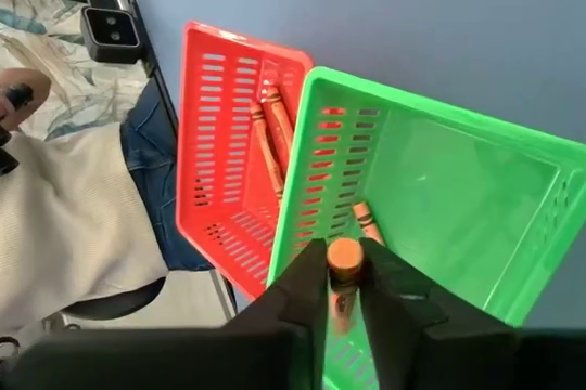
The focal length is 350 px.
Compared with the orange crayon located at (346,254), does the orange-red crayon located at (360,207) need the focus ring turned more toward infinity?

yes

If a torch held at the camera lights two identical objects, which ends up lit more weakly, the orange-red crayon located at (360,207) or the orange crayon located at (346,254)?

the orange-red crayon

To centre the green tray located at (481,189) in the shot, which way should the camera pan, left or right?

right

